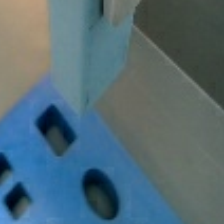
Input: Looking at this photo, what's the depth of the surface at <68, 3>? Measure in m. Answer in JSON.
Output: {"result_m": 0.136}
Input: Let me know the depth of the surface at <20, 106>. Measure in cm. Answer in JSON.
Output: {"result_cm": 37.2}
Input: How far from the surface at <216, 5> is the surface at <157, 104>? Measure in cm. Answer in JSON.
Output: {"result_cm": 12.1}
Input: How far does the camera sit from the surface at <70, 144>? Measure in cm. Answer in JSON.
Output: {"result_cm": 40.6}
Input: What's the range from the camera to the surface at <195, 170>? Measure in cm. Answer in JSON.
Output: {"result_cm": 42.9}
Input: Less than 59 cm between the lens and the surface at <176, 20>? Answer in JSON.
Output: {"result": true}
